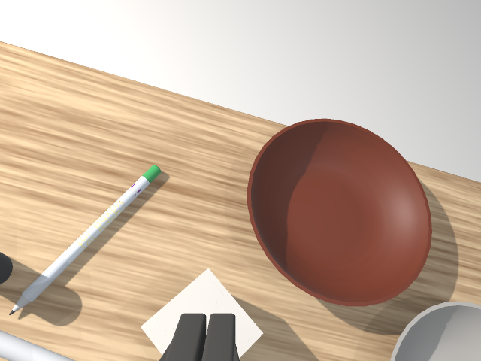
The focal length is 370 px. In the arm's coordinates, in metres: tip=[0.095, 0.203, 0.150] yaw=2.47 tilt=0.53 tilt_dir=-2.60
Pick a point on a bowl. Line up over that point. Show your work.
Bowl: at (339, 212)
Spot straight below the gripper: (183, 342)
Offset right in the image ≈ 0.134 m
Offset up in the image ≈ 0.106 m
Image right, in the arm's axes = (cos(yaw), sin(yaw)) = (cos(2.47), sin(2.47)) = (-0.783, 0.622)
Image up, in the arm's axes = (-sin(yaw), cos(yaw)) = (-0.622, -0.783)
Move = offset right × image right + offset up × image up = 0.134 × (-0.783, 0.622) + 0.106 × (-0.622, -0.783) = (-0.171, 0.000) m
New position = tip + move = (0.095, 0.203) + (-0.171, 0.000) = (-0.076, 0.203) m
Length of the move = √((-0.171)² + 0.000²) = 0.171 m
Lined up to begin with (within 0.02 m)? 0.171 ≥ 0.02, so no
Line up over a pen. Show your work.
Pen: at (85, 240)
Spot straight below the gripper: (183, 342)
Offset right in the image ≈ -0.073 m
Offset up in the image ≈ 0.069 m
Image right, in the arm's axes = (cos(yaw), sin(yaw)) = (cos(2.47), sin(2.47)) = (-0.783, 0.622)
Image up, in the arm's axes = (-sin(yaw), cos(yaw)) = (-0.622, -0.783)
Move = offset right × image right + offset up × image up = -0.073 × (-0.783, 0.622) + 0.069 × (-0.622, -0.783) = (0.014, -0.099) m
New position = tip + move = (0.095, 0.203) + (0.014, -0.099) = (0.109, 0.104) m
Length of the move = √(0.014² + (-0.099)²) = 0.100 m
Lined up to begin with (within 0.02 m)? 0.100 ≥ 0.02, so no
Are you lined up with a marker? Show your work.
Marker: at (25, 350)
Spot straight below the gripper: (183, 342)
Offset right in the image ≈ -0.096 m
Offset up in the image ≈ -0.005 m
Image right, in the arm's axes = (cos(yaw), sin(yaw)) = (cos(2.47), sin(2.47)) = (-0.783, 0.622)
Image up, in the arm's axes = (-sin(yaw), cos(yaw)) = (-0.622, -0.783)
Move = offset right × image right + offset up × image up = -0.096 × (-0.783, 0.622) + (-0.005) × (-0.622, -0.783) = (0.078, -0.056) m
New position = tip + move = (0.095, 0.203) + (0.078, -0.056) = (0.173, 0.147) m
Length of the move = √(0.078² + (-0.056)²) = 0.096 m
Lined up (within 0.02 m)? 0.096 ≥ 0.02, so no
